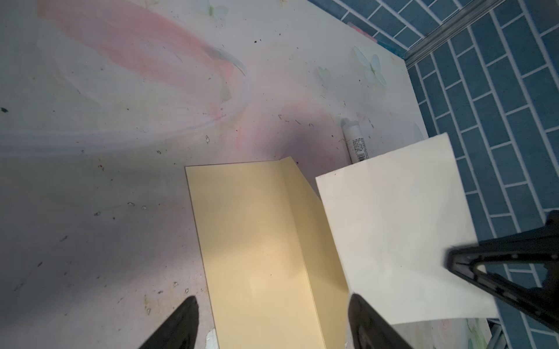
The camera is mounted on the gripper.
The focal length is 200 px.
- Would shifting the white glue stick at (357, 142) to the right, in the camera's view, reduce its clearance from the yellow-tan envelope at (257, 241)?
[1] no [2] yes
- 1
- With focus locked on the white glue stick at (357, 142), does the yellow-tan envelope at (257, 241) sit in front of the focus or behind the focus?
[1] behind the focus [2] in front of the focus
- 2
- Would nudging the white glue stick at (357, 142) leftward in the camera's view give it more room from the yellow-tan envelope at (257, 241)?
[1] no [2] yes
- 1
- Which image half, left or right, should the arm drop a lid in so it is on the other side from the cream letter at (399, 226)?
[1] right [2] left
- 2
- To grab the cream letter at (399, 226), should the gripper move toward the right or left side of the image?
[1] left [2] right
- 2
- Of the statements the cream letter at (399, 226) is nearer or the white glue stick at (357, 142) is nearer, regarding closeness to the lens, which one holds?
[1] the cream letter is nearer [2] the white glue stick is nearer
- 1
